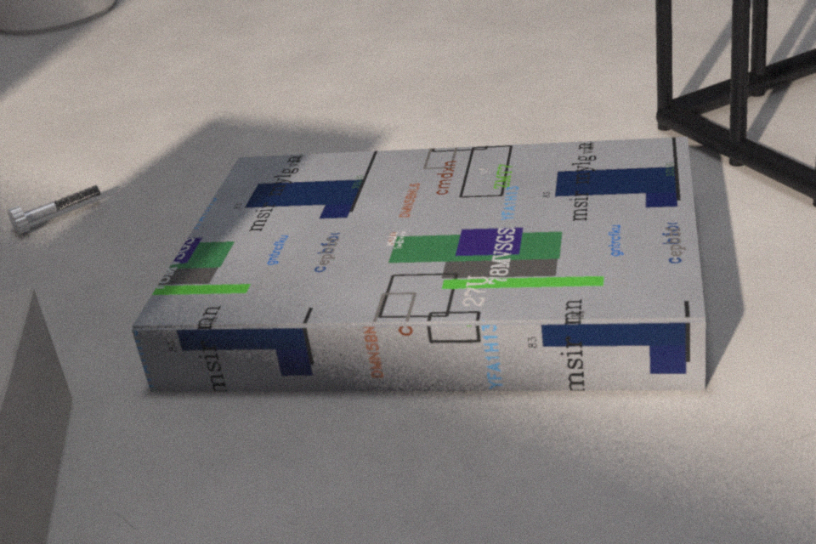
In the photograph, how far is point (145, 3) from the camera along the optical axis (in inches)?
29.34

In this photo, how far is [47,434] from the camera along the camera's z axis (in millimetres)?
337

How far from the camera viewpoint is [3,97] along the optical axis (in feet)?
2.061

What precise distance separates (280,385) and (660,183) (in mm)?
148

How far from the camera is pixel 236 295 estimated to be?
0.368 meters

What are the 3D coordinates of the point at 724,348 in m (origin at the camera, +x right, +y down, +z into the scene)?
(0.097, 0.024, 0.352)

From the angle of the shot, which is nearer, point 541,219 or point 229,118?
point 541,219

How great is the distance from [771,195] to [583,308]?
0.132 meters

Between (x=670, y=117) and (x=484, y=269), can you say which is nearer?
(x=484, y=269)

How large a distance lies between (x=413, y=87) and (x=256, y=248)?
19.9 cm

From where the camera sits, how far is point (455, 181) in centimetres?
41.6

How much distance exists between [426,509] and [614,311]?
0.262 feet

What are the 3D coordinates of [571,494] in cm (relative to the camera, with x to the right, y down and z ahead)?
(4.4, 6.0, 30.7)

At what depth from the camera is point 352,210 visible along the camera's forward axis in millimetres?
407

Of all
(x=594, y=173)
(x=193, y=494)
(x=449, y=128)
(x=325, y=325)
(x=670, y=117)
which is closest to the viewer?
(x=193, y=494)

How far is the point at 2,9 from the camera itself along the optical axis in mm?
714

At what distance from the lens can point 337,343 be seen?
0.349 m
